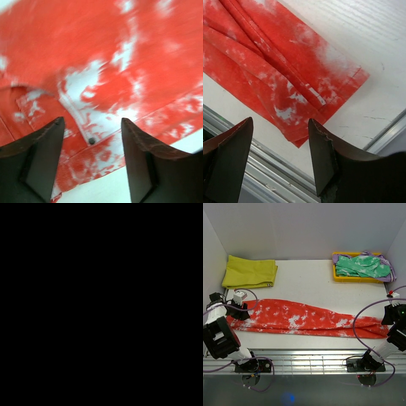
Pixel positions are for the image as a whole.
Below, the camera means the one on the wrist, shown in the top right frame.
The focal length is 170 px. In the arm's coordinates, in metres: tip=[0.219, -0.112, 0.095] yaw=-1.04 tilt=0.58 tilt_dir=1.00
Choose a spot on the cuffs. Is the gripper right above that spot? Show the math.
Cuffs: at (321, 97)
Where the gripper would land: (292, 106)
Offset right in the picture ≈ 0.028 m
Offset up in the picture ≈ 0.001 m
Picture right, in the arm's axes = (cos(yaw), sin(yaw)) = (cos(-1.04), sin(-1.04)) = (0.506, -0.862)
Picture up, in the arm's axes = (-sin(yaw), cos(yaw)) = (0.862, 0.506)
Move = offset right × picture right + offset up × picture up = 0.028 × (0.506, -0.862) + 0.001 × (0.862, 0.506) = (0.015, -0.024) m
Goal = tip + move = (0.219, -0.112) + (0.015, -0.024) = (0.234, -0.136) m
Length of the move = √(0.015² + (-0.024)²) = 0.028 m
Lined up (within 0.02 m)? 0.028 ≥ 0.02, so no
